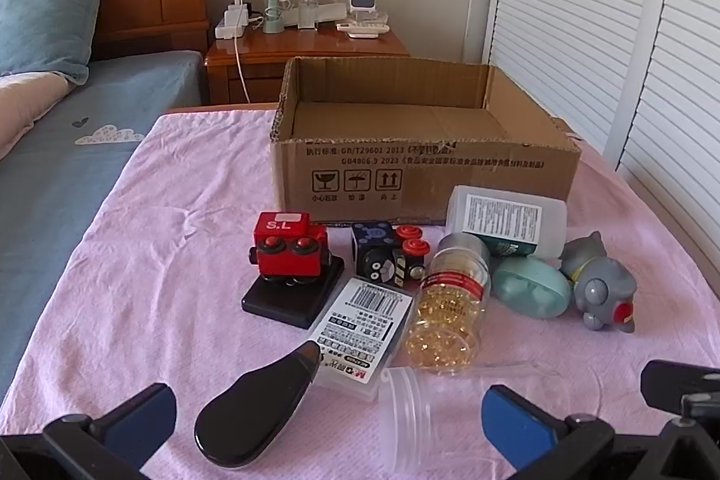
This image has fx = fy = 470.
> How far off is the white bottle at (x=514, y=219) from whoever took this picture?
It's about 30.4 centimeters away.
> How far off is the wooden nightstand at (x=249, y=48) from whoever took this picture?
It's about 99.7 centimeters away.
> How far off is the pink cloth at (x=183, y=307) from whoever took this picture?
It's about 31.4 centimeters away.
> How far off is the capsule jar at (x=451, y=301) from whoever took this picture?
It's about 25.6 centimeters away.
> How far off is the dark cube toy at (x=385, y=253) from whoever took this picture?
It's about 31.5 centimeters away.
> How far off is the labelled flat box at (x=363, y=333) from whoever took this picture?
It's about 28.4 centimeters away.
